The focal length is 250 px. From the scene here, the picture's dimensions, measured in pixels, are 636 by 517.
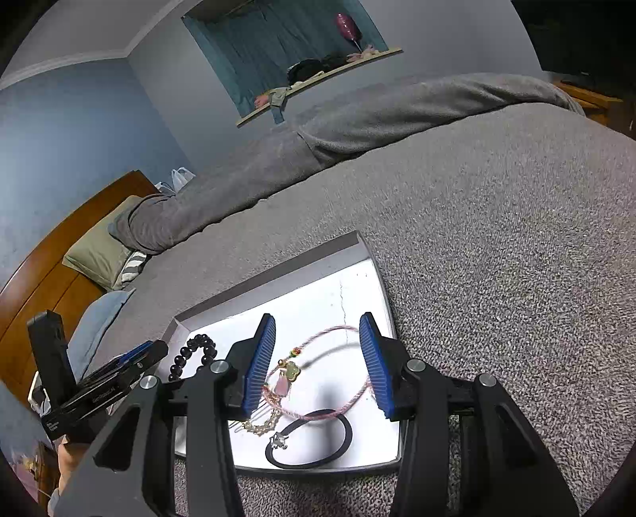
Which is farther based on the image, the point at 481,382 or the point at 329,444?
the point at 329,444

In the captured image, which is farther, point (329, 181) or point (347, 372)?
point (329, 181)

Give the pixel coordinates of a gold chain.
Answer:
(262, 429)

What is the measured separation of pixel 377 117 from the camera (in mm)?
496

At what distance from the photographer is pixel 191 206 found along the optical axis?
2.641 feet

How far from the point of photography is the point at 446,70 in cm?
137.9

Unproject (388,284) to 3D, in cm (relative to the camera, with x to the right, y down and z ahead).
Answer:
(6.4, 2.1, 20.5)

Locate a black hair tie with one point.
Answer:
(310, 442)

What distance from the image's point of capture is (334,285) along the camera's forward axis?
236 millimetres

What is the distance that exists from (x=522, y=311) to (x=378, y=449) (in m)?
0.124

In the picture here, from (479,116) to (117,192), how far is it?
194.5cm

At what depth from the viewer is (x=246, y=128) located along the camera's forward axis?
1946mm

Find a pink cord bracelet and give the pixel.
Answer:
(318, 374)

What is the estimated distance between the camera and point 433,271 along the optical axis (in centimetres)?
18.8

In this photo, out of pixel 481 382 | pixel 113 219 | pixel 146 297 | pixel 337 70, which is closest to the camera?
pixel 481 382

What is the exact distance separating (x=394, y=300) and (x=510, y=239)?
11.7 centimetres

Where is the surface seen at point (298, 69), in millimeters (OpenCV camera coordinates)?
(-147, -1686, 1672)

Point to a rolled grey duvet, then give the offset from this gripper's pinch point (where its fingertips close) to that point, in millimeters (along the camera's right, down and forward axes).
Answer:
(358,123), offset (103, -365, 388)

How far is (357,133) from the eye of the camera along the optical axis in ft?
1.707

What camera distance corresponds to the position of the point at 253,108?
1857mm

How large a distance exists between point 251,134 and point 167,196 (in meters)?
1.103
